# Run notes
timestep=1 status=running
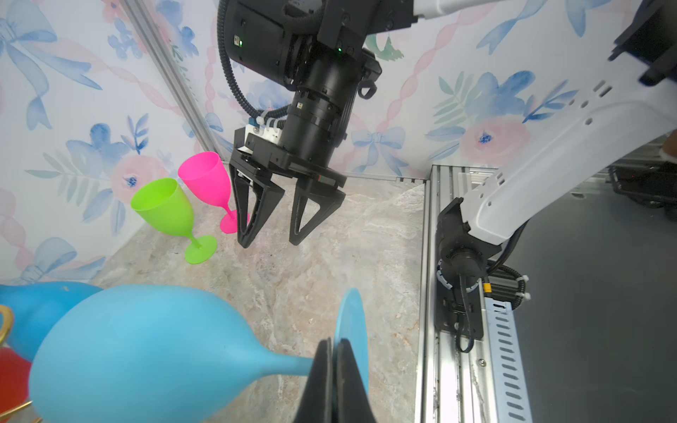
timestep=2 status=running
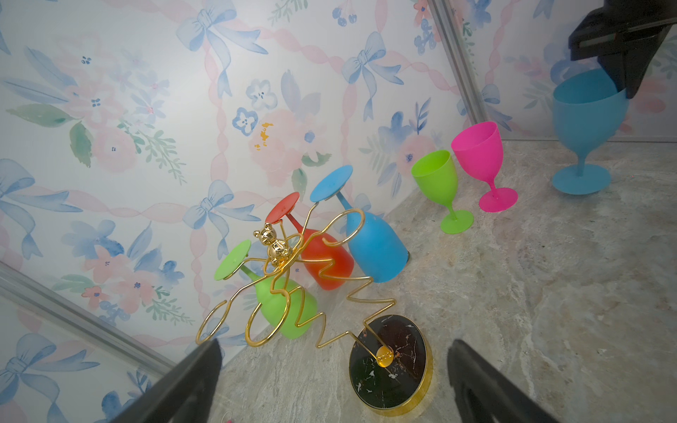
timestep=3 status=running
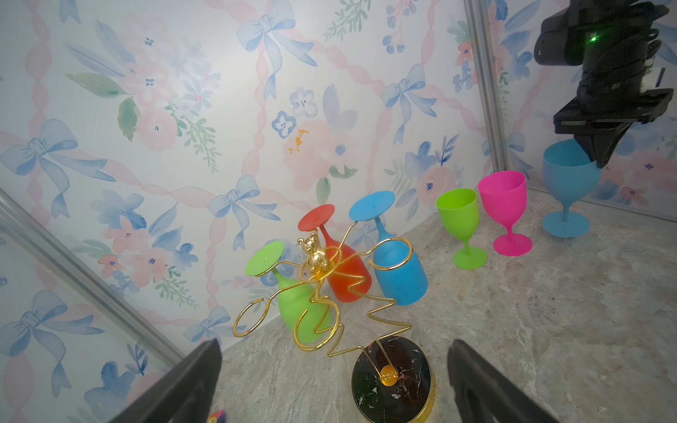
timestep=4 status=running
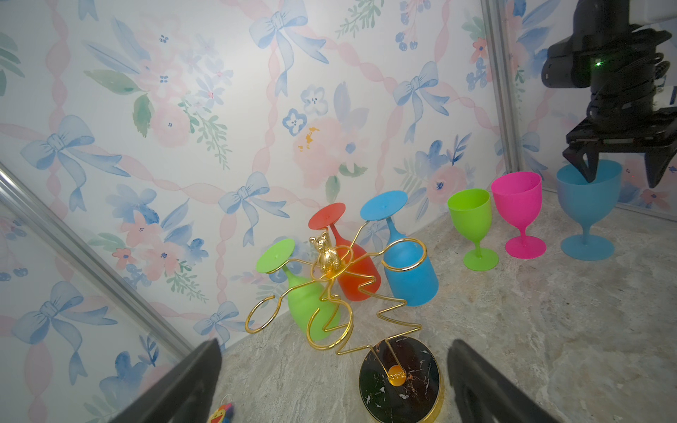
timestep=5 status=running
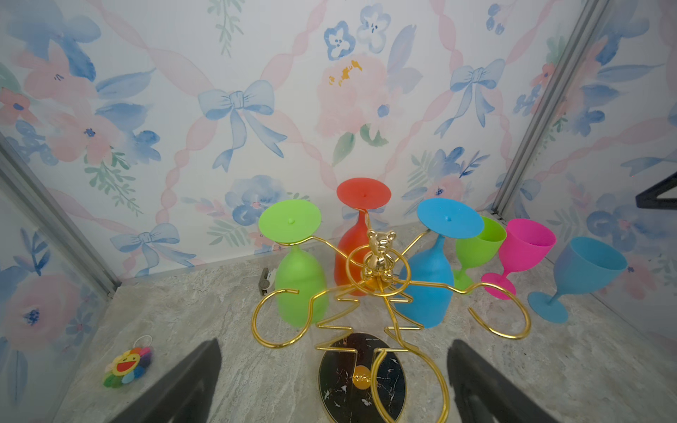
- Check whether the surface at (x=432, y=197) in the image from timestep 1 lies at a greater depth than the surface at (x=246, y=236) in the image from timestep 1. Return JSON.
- {"answer": true}
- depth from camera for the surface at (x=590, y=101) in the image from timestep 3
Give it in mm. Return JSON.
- {"answer_mm": 341}
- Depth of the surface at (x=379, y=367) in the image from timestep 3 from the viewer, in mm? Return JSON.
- {"answer_mm": 463}
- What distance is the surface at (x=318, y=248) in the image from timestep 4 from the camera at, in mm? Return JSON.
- {"answer_mm": 315}
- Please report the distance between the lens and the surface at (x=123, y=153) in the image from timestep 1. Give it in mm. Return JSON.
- {"answer_mm": 596}
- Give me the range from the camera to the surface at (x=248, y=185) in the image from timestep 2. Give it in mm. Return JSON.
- {"answer_mm": 648}
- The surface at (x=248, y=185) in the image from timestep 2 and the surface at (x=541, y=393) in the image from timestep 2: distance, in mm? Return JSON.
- {"answer_mm": 669}
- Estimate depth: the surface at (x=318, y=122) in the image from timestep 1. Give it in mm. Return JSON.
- {"answer_mm": 224}
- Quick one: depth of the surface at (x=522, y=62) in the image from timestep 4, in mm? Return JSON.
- {"answer_mm": 641}
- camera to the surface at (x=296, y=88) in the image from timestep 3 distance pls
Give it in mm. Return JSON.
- {"answer_mm": 613}
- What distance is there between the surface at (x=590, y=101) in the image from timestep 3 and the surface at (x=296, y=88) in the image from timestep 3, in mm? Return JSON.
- {"answer_mm": 560}
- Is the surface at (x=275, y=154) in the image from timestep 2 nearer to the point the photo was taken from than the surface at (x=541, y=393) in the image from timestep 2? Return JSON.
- {"answer": false}
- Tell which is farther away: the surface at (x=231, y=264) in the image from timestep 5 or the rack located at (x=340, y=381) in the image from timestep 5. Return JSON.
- {"answer": "surface at (x=231, y=264) in the image from timestep 5"}
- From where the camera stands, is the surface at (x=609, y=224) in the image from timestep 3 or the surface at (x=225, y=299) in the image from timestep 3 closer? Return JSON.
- {"answer": "surface at (x=609, y=224) in the image from timestep 3"}
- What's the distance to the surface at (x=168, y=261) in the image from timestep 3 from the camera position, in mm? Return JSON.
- {"answer_mm": 649}
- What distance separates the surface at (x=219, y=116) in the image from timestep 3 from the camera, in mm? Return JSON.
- {"answer_mm": 588}
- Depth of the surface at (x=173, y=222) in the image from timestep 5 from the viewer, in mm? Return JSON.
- {"answer_mm": 574}
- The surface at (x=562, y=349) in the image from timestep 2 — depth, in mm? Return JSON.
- {"answer_mm": 311}
